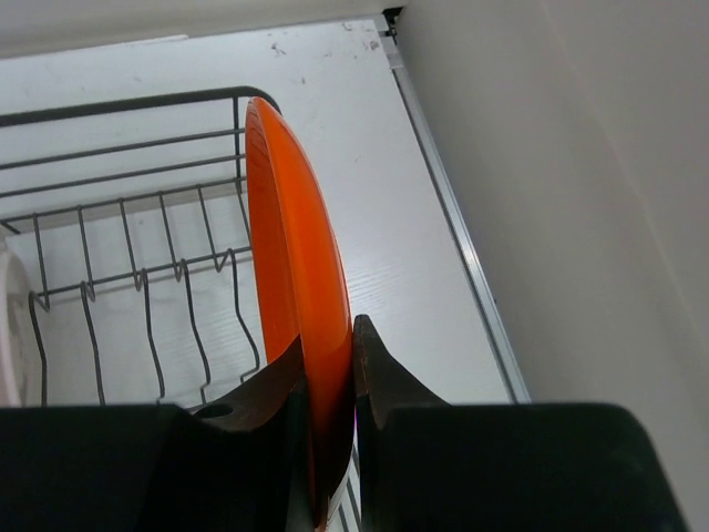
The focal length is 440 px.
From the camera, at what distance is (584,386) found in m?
0.367

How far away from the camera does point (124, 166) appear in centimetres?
36.8

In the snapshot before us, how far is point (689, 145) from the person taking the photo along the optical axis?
24.6cm

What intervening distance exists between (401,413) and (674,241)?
30.4 centimetres

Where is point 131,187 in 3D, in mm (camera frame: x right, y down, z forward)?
(-189, -68, 364)

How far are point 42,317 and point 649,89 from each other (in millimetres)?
442

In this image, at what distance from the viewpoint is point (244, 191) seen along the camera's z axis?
38.3 cm

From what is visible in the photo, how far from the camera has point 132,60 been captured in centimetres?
39.2

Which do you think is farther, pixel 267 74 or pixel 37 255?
pixel 267 74

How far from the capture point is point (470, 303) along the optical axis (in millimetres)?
403

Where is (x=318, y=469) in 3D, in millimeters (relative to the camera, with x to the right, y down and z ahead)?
(-8, 43, 94)

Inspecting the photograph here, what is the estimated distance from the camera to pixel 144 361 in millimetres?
333

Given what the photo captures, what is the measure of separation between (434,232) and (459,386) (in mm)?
141

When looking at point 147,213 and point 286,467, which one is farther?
point 147,213

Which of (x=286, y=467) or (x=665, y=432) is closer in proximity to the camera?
(x=286, y=467)

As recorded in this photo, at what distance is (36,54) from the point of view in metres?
0.378

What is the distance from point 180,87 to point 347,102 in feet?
0.507
